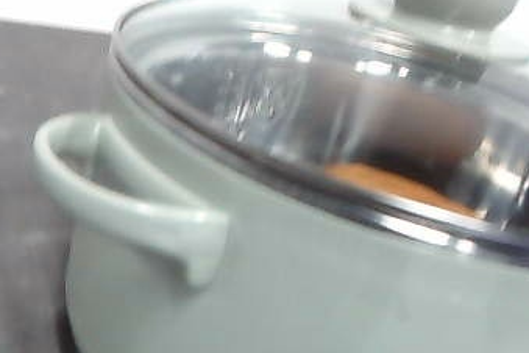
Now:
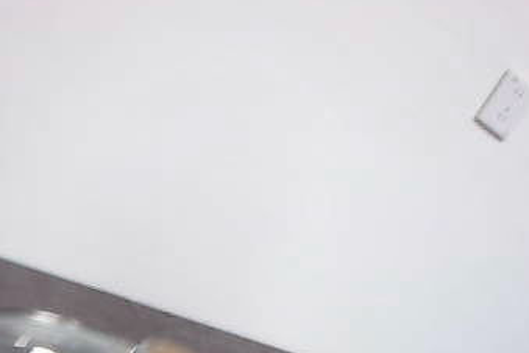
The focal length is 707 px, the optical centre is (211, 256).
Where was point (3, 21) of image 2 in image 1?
out of view
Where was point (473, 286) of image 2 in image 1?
out of view
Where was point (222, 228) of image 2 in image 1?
out of view
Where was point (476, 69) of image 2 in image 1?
out of view
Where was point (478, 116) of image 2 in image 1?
out of view
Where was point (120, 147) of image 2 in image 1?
out of view
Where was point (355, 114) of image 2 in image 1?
out of view
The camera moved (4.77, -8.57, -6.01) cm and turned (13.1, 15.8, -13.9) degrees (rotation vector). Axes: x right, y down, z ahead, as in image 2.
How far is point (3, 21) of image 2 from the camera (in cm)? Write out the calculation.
Same point in image 1: out of view, so can't triangulate
Depth ≈ 75.9 cm
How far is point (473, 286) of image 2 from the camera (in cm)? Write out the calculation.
Same point in image 1: out of view, so can't triangulate
Depth ≈ 127.9 cm
